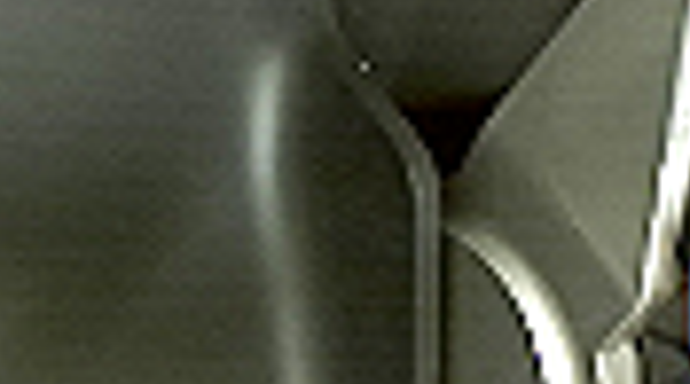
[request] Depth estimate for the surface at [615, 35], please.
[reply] ~0.187 metres.
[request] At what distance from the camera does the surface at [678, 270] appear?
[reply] ~0.186 metres.
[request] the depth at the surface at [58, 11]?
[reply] ~0.196 metres.
